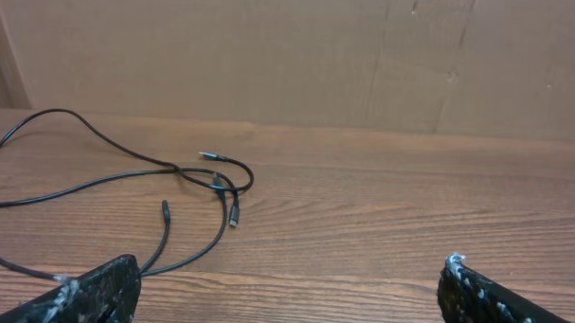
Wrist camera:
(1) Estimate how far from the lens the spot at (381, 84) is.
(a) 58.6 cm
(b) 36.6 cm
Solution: (a)
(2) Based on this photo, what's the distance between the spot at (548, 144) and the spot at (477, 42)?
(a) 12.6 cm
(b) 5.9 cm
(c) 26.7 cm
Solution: (c)
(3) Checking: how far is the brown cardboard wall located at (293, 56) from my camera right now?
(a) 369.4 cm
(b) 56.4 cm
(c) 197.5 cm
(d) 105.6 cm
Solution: (b)
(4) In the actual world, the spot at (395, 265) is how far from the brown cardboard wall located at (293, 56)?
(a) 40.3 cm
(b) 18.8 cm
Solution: (a)
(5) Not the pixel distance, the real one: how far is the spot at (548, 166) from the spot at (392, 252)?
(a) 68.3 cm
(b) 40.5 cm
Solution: (b)
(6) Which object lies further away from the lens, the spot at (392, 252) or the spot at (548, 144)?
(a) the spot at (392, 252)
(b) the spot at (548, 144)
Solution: (b)
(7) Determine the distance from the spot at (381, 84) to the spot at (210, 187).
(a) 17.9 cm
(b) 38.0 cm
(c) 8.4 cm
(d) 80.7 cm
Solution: (b)
